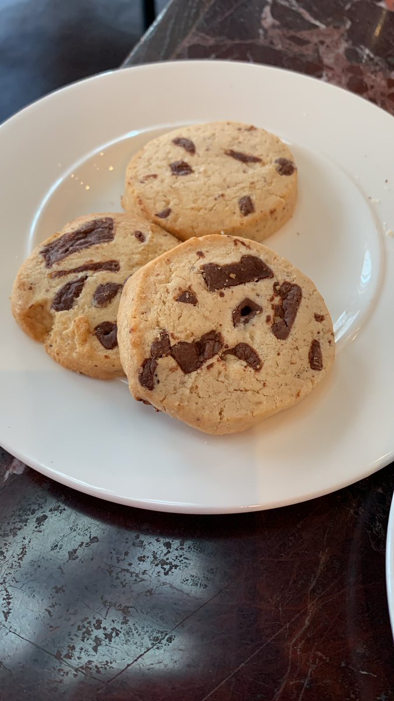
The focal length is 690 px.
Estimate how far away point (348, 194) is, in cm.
25.4
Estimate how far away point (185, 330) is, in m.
0.200
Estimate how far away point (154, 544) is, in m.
0.192
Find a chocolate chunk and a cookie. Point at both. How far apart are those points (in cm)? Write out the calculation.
Chocolate chunk: pixel (79, 240), depth ≈ 22.6 cm
Cookie: pixel (223, 333), depth ≈ 20.2 cm
Offset across the image ≈ 5.6 cm
Depth offset = 22.6 − 20.2 = 2.4 cm
Total distance = √(offset across the image² + depth offset²) = √(5.6² + 2.4²) = 6.1 cm
